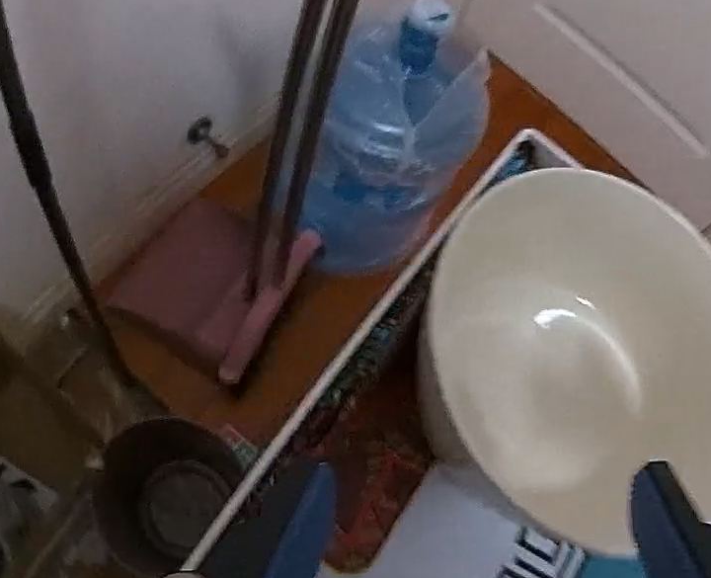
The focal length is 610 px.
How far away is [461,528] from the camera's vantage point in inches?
6.81

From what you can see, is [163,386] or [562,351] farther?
[163,386]

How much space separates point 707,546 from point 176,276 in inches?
37.90

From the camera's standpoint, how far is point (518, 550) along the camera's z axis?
0.174 m

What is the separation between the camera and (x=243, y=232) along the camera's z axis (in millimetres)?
1025

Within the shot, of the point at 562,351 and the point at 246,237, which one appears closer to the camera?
the point at 562,351

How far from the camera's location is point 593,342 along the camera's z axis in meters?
0.196

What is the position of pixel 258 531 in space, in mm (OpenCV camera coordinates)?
(-18, 40, 96)

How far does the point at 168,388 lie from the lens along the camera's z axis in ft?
3.073

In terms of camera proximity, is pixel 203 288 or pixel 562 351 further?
pixel 203 288

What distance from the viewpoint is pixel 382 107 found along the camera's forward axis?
0.773m

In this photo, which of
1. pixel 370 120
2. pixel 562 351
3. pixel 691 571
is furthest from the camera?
pixel 370 120

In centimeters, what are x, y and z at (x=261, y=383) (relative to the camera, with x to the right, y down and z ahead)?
(-15.6, 15.0, 97.0)

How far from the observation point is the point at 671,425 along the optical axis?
7.06 inches

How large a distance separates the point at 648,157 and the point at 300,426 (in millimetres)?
1350

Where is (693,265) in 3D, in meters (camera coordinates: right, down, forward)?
(0.111, -0.010, 0.179)

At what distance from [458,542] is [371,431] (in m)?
0.043

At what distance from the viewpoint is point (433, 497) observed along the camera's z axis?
0.174 metres

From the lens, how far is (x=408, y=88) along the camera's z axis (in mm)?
814

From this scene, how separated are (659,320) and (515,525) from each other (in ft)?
0.280

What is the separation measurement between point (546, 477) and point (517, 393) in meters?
0.029

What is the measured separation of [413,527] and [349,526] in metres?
0.020

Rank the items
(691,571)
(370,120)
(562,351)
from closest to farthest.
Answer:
(691,571) < (562,351) < (370,120)
